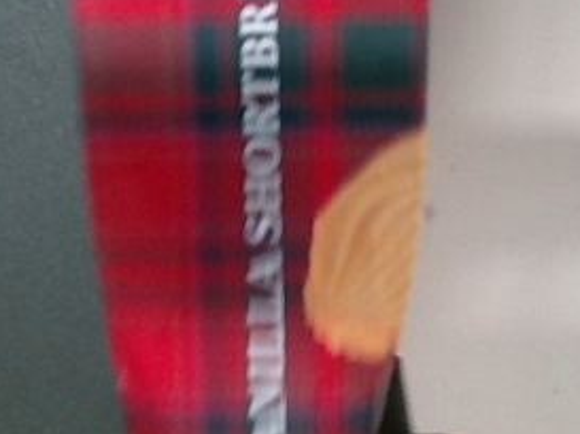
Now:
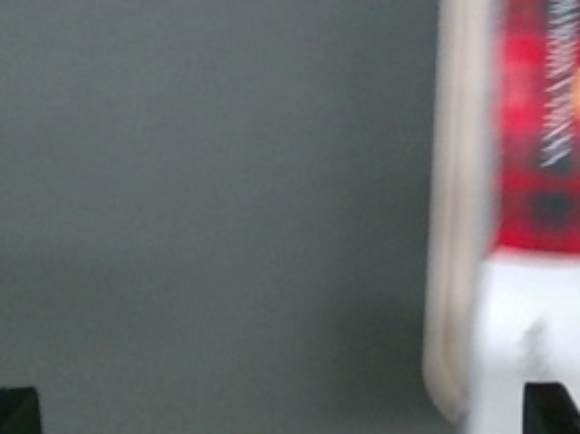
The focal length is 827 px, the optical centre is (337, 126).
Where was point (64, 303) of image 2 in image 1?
out of view
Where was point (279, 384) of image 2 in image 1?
out of view
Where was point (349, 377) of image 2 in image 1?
out of view
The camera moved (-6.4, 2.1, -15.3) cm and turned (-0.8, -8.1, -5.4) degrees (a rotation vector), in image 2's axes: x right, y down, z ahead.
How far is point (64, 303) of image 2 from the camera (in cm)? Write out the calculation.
In image 1: out of view, so can't triangulate
Estimated depth ≈ 39.6 cm
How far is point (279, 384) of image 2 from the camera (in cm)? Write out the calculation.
In image 1: out of view, so can't triangulate
Estimated depth ≈ 38.9 cm
